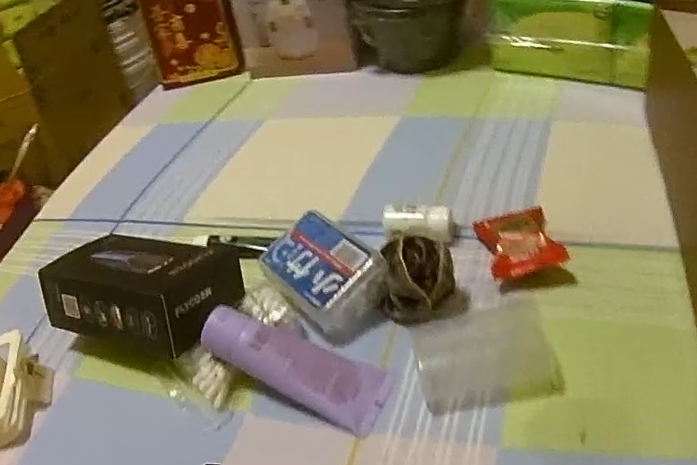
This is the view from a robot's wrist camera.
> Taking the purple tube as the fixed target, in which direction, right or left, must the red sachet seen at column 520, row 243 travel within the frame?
left
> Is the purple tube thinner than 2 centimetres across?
nope
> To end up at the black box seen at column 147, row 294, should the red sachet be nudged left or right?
left
